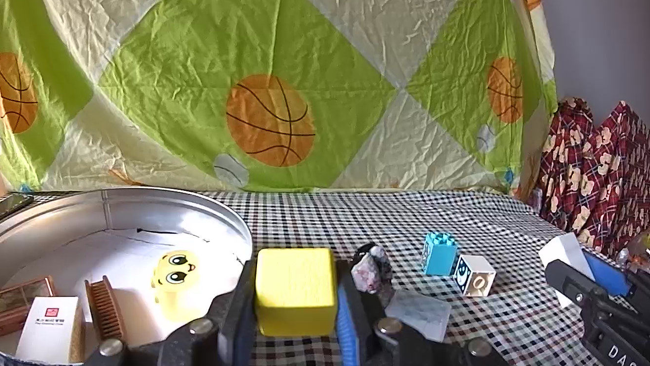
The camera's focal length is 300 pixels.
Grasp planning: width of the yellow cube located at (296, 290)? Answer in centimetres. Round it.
3 centimetres
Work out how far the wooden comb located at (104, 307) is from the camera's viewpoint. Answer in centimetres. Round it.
19 centimetres
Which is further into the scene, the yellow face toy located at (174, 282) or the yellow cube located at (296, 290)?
the yellow face toy
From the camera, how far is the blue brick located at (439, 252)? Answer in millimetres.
303 millimetres
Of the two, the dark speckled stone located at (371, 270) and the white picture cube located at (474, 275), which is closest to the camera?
the dark speckled stone
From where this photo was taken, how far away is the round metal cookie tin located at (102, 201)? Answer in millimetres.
309 millimetres
